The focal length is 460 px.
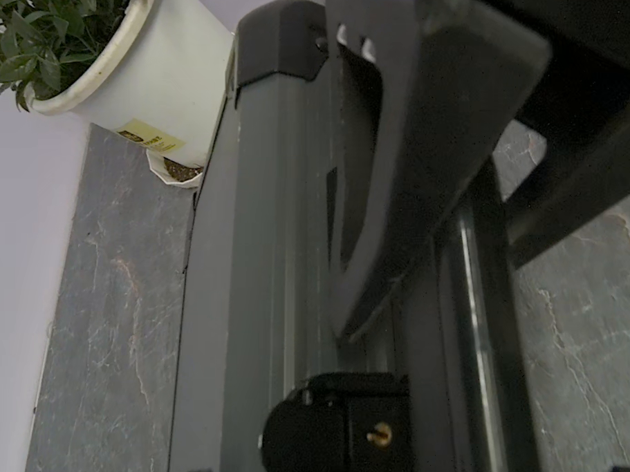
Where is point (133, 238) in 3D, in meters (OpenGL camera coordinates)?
(-0.194, -0.002, -0.559)

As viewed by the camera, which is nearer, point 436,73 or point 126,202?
point 436,73

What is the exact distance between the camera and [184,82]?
42.2cm

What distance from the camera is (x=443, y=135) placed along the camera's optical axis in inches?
2.63

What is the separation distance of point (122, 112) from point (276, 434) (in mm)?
379

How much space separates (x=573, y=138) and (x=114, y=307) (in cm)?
53.4

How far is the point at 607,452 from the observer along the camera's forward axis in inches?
8.71

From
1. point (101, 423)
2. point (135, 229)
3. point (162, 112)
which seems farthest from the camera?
point (135, 229)

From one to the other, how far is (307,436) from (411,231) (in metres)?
0.04

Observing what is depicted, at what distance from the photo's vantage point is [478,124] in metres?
0.07

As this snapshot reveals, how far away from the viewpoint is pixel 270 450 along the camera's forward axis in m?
0.10

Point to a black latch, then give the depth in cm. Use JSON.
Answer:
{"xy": [339, 441], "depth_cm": 9.4}

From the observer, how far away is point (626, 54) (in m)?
0.06

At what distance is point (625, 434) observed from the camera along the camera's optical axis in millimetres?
218

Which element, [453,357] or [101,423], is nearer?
[453,357]

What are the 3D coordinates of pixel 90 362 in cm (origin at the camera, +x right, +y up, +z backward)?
(-22.8, -12.4, -53.6)

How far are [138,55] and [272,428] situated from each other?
357mm

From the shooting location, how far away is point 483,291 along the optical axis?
0.262 ft
